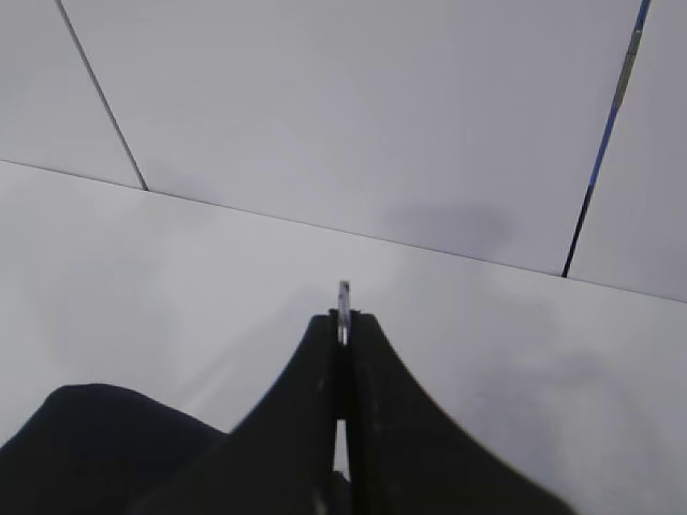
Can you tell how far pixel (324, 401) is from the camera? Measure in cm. Approximately 8.2 centimetres.
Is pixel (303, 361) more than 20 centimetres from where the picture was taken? no
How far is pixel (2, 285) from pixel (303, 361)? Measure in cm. roughly 49.2 centimetres
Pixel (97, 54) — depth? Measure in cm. Depth: 45.2 centimetres.
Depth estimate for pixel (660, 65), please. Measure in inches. Maybe 11.1 inches.
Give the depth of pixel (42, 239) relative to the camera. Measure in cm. About 52.3 centimetres.
